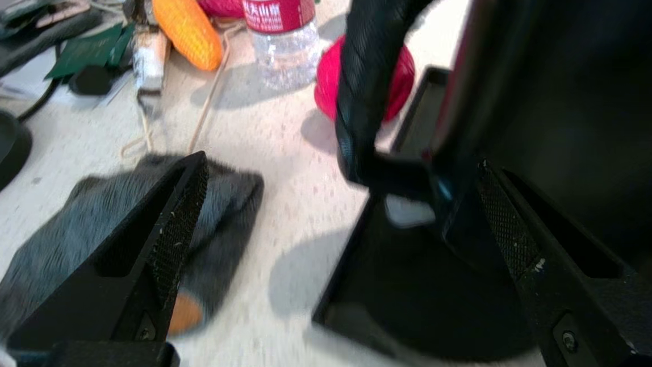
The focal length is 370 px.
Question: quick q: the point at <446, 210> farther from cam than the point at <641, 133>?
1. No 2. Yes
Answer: 2. Yes

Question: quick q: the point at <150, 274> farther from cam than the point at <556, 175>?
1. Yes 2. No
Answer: 2. No

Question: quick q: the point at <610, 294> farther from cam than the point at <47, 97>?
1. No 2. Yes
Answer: 1. No

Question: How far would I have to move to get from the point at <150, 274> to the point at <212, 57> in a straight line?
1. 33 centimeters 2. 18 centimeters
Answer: 1. 33 centimeters

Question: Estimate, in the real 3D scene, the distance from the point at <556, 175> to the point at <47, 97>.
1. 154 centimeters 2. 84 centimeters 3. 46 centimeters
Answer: 3. 46 centimeters

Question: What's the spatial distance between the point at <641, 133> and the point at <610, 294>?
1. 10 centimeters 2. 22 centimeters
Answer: 1. 10 centimeters

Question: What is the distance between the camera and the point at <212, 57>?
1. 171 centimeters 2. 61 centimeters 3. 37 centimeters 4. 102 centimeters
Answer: 3. 37 centimeters

